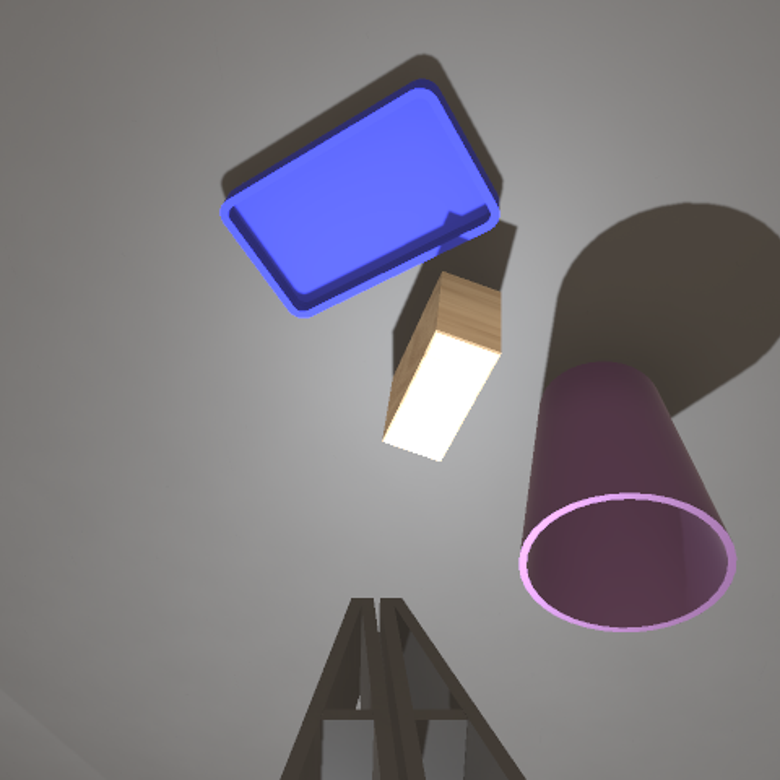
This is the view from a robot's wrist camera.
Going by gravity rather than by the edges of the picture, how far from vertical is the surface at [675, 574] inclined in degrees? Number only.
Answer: 7
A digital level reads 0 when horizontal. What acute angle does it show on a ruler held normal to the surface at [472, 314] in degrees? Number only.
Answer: 0
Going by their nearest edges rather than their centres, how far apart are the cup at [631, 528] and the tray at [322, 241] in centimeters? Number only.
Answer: 8.6
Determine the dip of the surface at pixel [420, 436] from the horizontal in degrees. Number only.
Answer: 0
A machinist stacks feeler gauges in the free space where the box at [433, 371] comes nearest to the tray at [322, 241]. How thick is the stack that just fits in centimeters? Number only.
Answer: 1.3
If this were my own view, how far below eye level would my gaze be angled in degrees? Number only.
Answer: 53
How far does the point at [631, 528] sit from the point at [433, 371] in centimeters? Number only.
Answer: 12.3
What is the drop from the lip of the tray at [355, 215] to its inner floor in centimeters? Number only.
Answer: 0.8
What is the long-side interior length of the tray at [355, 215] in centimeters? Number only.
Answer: 9.9
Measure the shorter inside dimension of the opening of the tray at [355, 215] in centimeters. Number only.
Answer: 5.9
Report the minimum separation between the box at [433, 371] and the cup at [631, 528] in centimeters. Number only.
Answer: 3.6
